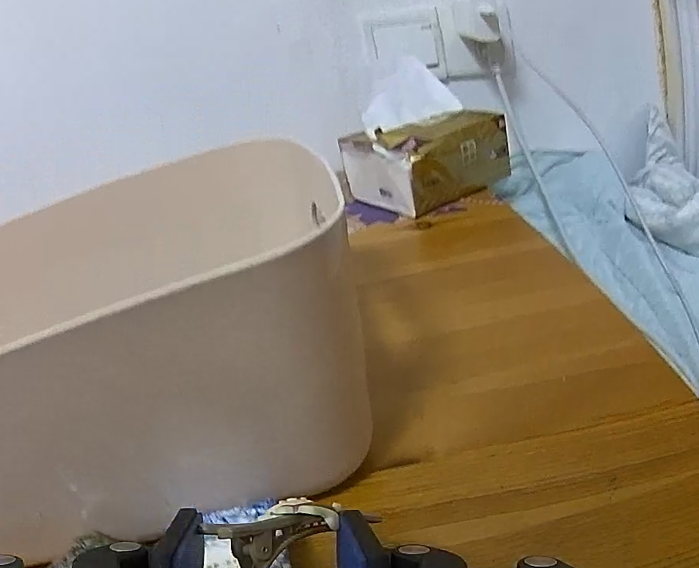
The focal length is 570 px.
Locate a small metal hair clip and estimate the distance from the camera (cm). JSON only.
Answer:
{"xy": [258, 537], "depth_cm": 13.7}

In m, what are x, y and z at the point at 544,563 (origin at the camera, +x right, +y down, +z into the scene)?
(0.035, 0.046, 0.087)

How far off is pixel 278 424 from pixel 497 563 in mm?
98

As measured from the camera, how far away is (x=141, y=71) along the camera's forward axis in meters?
0.586

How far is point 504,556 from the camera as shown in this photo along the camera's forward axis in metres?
0.194

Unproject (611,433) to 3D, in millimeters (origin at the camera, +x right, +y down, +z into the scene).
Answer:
(122, 63, 239)

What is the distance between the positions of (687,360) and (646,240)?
0.544 feet

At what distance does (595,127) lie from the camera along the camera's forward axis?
2.233 ft

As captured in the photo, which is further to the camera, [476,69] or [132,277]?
[476,69]

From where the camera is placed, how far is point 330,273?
0.623ft

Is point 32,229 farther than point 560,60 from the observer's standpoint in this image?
No

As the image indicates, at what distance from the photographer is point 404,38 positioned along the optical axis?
60.7 centimetres

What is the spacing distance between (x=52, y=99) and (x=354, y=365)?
0.556 metres

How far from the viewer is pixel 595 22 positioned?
2.031 ft

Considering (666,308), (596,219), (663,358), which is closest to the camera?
(663,358)

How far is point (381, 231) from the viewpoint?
1.591 feet

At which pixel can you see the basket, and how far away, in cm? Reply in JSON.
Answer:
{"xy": [92, 421], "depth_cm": 17.6}

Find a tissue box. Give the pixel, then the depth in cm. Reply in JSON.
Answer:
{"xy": [424, 170], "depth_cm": 48.5}

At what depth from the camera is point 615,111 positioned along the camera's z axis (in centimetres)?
67.3

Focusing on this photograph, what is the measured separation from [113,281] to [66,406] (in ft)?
0.666
